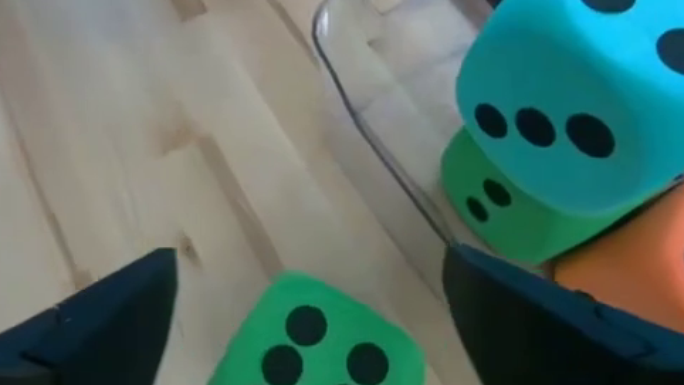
[INFO] the teal die @ x=599, y=70 target offset from the jaw tips: right: 8.5 centimetres / up: 4.3 centimetres / forward: 4.3 centimetres
[INFO] required lateral move for the orange-red die @ x=663, y=270: right
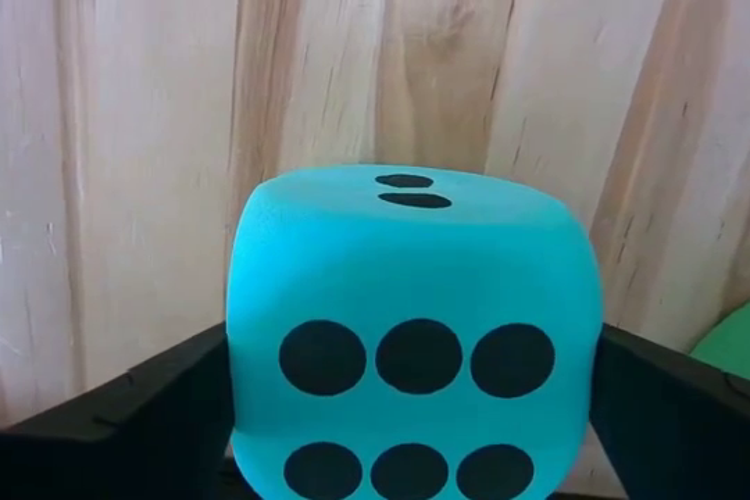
[INFO] the teal die @ x=239, y=404 target offset from the jaw tips: left: 3.6 centimetres / down: 0.3 centimetres / back: 2.3 centimetres
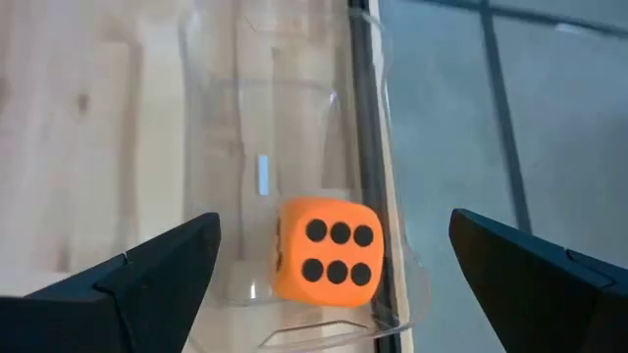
[INFO] the orange-red die @ x=326, y=259 target offset from the jaw tips: left: 0.0 centimetres / down: 8.7 centimetres / forward: 10.4 centimetres
